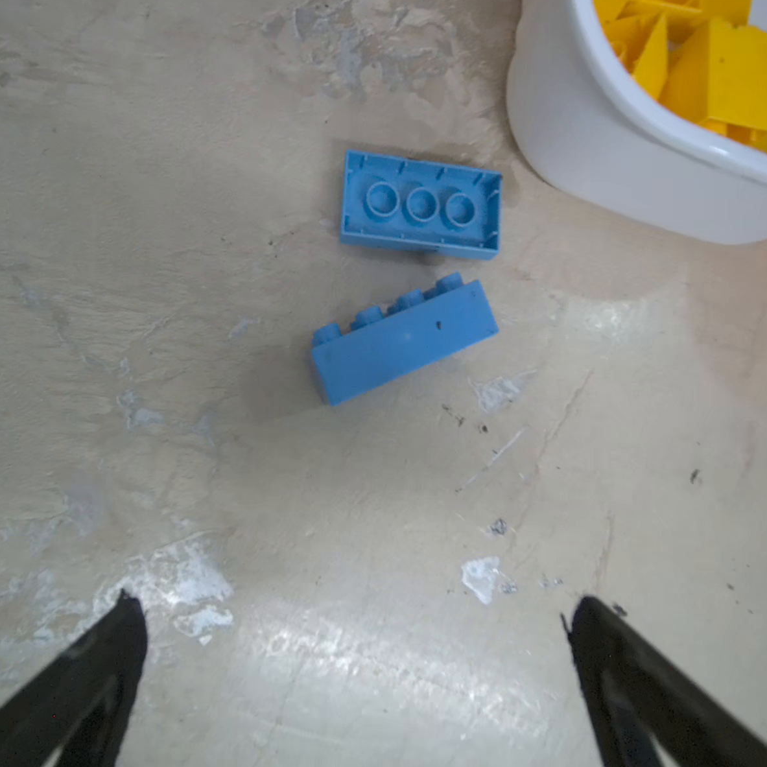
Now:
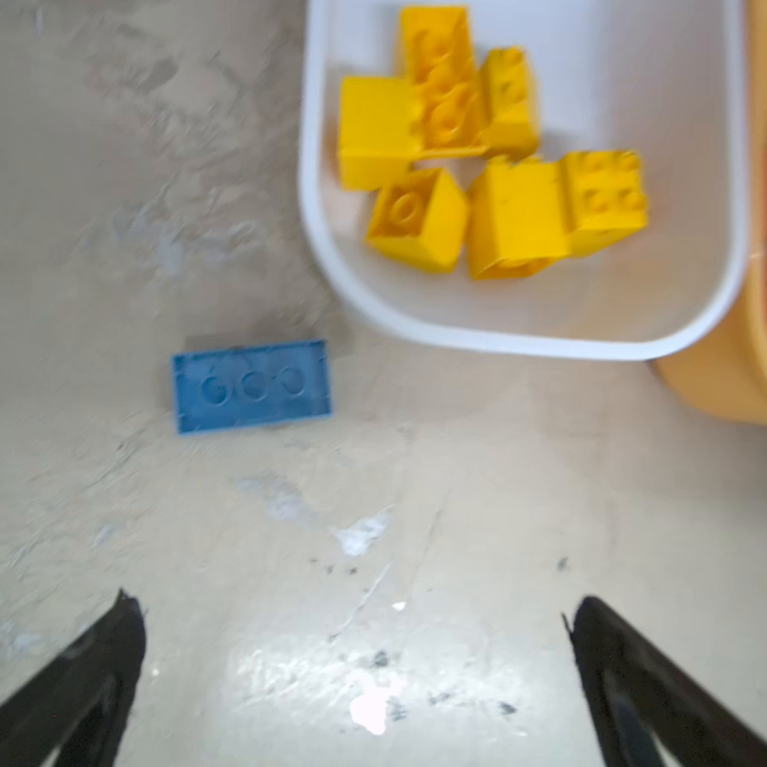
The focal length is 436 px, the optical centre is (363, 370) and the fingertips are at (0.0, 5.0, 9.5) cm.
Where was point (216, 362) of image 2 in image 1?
[390, 169]
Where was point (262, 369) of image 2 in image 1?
[433, 189]
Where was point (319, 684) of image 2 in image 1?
[434, 535]
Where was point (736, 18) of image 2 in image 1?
out of view
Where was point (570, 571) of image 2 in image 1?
[701, 485]
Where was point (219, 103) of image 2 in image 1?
out of view
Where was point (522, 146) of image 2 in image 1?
[736, 17]
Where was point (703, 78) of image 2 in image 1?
out of view
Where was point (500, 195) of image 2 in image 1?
[717, 52]
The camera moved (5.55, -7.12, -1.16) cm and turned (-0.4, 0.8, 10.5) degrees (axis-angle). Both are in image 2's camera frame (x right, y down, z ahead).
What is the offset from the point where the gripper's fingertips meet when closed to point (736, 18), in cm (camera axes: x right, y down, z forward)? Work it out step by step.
Same point in image 1: out of view, so can't triangulate
Estimated depth ≈ 17.0 cm
Right of the camera ≈ 14.6 cm
Down from the camera ≈ -12.9 cm
From the fingertips = (right, down, depth) - fingertips = (14.6, -12.9, 17.0) - (0.0, 5.0, 9.5) = (14.6, -17.9, 7.5) cm
Would closing now pinch that exact spot? no
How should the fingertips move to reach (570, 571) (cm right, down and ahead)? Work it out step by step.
Same point in image 1: (701, 485)
Lens distortion: small
Without the rotation = (701, 485) rotated by (0.4, -0.8, -10.5) degrees = (706, 418)
Shift in y = 418 - 571 = -153 px
Pixels from centre = 418 - 370 = 48 px
Depth = (focal length * move down - pixels from centre * move ahead) / shift = (436 * (-7.12) - 48 * (-1.16)) / (-153) = (-3104.32 - (-55.68)) / (-153) = -3048.64 / (-153) = 19.9 cm
Right of the camera ≈ 9.5 cm
Down from the camera ≈ 8.6 cm
From the fingertips = (right, down, depth) - fingertips = (9.5, 8.6, 19.9) - (0.0, 5.0, 9.5) = (9.5, 3.6, 10.4) cm
Would closing now pinch that exact spot? no
